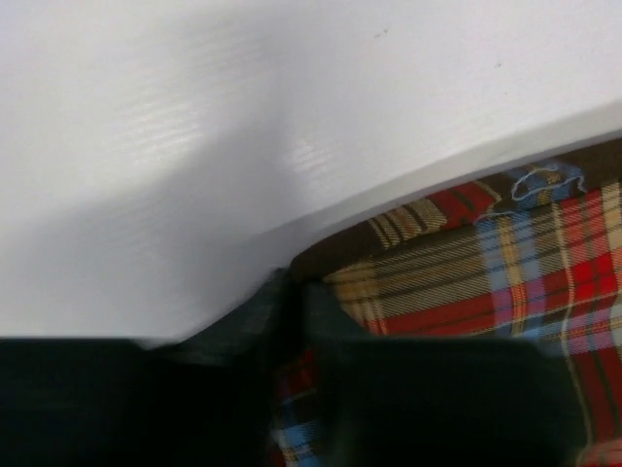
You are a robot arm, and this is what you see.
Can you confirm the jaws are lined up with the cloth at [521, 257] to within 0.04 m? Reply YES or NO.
NO.
